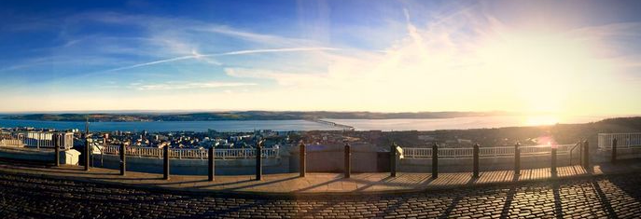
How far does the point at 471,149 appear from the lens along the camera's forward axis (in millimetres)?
14917

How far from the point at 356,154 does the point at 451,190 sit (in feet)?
20.8

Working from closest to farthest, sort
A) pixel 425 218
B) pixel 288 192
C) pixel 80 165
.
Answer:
pixel 425 218, pixel 288 192, pixel 80 165

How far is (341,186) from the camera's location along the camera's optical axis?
9.53 m

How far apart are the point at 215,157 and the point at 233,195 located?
6.72 m

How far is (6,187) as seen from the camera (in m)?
9.71

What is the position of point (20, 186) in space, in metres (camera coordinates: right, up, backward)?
(-8.10, -2.10, -9.81)

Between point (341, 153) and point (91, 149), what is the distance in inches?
423

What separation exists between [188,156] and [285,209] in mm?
9208

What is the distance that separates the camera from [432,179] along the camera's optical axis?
10.7m

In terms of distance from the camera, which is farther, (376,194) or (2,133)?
(2,133)

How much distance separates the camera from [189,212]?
7.43 m

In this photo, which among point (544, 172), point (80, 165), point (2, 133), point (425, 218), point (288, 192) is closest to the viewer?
point (425, 218)

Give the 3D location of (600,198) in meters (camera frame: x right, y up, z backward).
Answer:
(6.82, -2.16, -8.54)

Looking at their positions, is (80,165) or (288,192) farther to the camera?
(80,165)

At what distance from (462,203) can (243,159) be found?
31.5ft

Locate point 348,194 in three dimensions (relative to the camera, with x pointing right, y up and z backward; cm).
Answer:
(71, -213, -890)

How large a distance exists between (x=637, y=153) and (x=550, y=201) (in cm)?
1093

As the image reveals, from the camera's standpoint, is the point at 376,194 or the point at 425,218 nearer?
the point at 425,218

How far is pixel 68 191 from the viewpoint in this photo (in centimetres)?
924

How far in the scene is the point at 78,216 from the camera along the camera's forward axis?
7.08 m

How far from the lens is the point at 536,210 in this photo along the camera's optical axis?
745cm

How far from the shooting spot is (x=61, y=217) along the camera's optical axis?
7.02 meters
